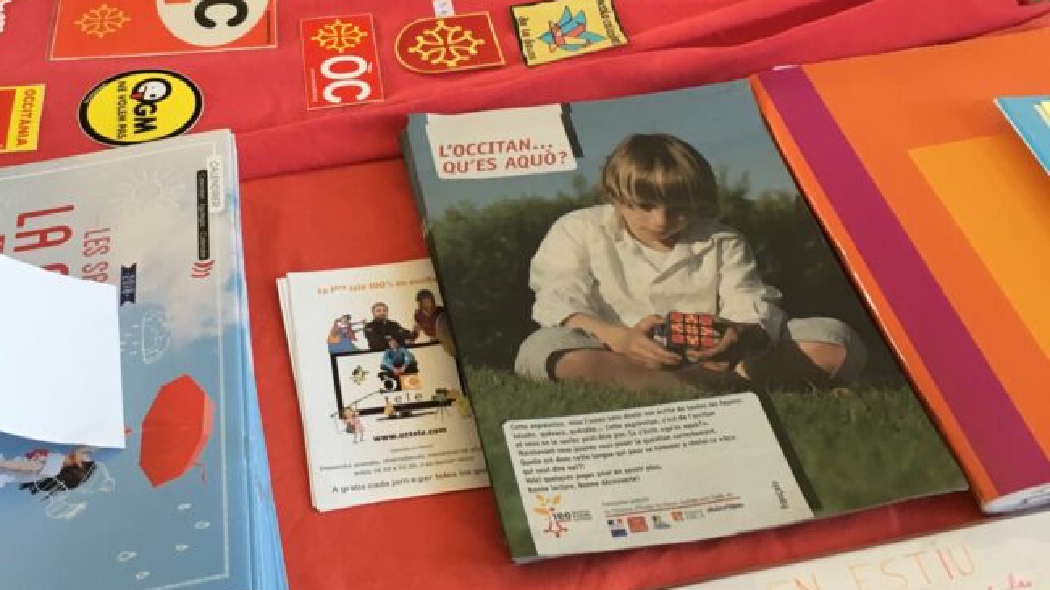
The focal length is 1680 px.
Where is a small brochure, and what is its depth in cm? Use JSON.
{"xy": [378, 385], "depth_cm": 89.3}
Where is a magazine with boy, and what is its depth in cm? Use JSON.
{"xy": [658, 325], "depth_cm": 89.9}
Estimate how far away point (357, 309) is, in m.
0.921
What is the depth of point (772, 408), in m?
0.871
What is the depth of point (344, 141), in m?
0.987
